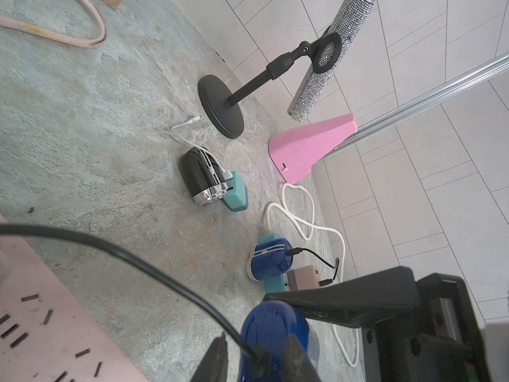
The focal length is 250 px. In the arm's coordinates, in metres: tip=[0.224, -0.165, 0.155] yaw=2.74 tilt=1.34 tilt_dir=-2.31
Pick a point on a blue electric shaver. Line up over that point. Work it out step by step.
Blue electric shaver: pixel (273, 327)
Spot straight below the gripper: (75, 375)
Error right in the image ≈ 0.024 m
Error up in the image ≈ 0.011 m
Image right, in the arm's axes = (cos(yaw), sin(yaw)) = (cos(2.74), sin(2.74)) = (-0.920, 0.391)
Image up, in the arm's axes = (-sin(yaw), cos(yaw)) = (-0.391, -0.920)
Move = error right × image right + error up × image up = 0.024 × (-0.920, 0.391) + 0.011 × (-0.391, -0.920) = (-0.026, -0.001) m
New position = tip + move = (0.224, -0.165) + (-0.026, -0.001) = (0.198, -0.166) m
Distance to move = √((-0.026)² + (-0.001)²) = 0.026 m
Already lined up (within 0.02 m)? 0.026 ≥ 0.02, so no
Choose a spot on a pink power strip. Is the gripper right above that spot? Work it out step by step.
Pink power strip: pixel (24, 316)
Spot straight below the gripper: (75, 375)
Error right in the image ≈ -0.039 m
Error up in the image ≈ 0.024 m
Image right, in the arm's axes = (cos(yaw), sin(yaw)) = (cos(2.74), sin(2.74)) = (-0.920, 0.391)
Image up, in the arm's axes = (-sin(yaw), cos(yaw)) = (-0.391, -0.920)
Move = error right × image right + error up × image up = -0.039 × (-0.920, 0.391) + 0.024 × (-0.391, -0.920) = (0.026, -0.037) m
New position = tip + move = (0.224, -0.165) + (0.026, -0.037) = (0.250, -0.202) m
Distance to move = √(0.026² + (-0.037)²) = 0.045 m
Lined up (within 0.02 m)? 0.045 ≥ 0.02, so no
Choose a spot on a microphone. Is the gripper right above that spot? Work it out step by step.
Microphone: pixel (331, 43)
Spot straight below the gripper: (75, 375)
Error right in the image ≈ 0.100 m
Error up in the image ≈ 0.392 m
Image right, in the arm's axes = (cos(yaw), sin(yaw)) = (cos(2.74), sin(2.74)) = (-0.920, 0.391)
Image up, in the arm's axes = (-sin(yaw), cos(yaw)) = (-0.391, -0.920)
Move = error right × image right + error up × image up = 0.100 × (-0.920, 0.391) + 0.392 × (-0.391, -0.920) = (-0.245, -0.322) m
New position = tip + move = (0.224, -0.165) + (-0.245, -0.322) = (-0.021, -0.487) m
Distance to move = √((-0.245)² + (-0.322)²) = 0.405 m
Lined up (within 0.02 m)? 0.405 ≥ 0.02, so no
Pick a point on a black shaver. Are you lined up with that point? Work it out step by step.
Black shaver: pixel (199, 175)
Spot straight below the gripper: (75, 375)
Error right in the image ≈ 0.054 m
Error up in the image ≈ 0.202 m
Image right, in the arm's axes = (cos(yaw), sin(yaw)) = (cos(2.74), sin(2.74)) = (-0.920, 0.391)
Image up, in the arm's axes = (-sin(yaw), cos(yaw)) = (-0.391, -0.920)
Move = error right × image right + error up × image up = 0.054 × (-0.920, 0.391) + 0.202 × (-0.391, -0.920) = (-0.129, -0.165) m
New position = tip + move = (0.224, -0.165) + (-0.129, -0.165) = (0.095, -0.330) m
Distance to move = √((-0.129)² + (-0.165)²) = 0.209 m
Lined up (within 0.02 m)? 0.209 ≥ 0.02, so no
